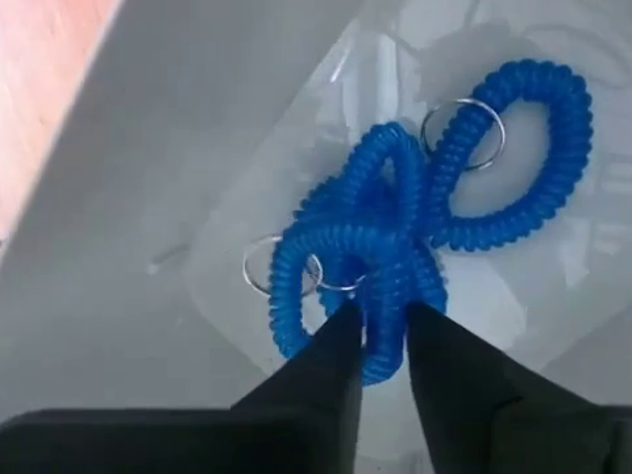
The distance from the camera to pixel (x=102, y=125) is 8.5 cm.
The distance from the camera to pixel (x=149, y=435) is 3.6 cm.
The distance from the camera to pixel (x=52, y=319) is 12.1 cm.
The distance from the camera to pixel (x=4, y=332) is 10.8 cm.
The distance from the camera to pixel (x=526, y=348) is 14.0 cm.
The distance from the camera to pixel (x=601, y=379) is 11.6 cm.
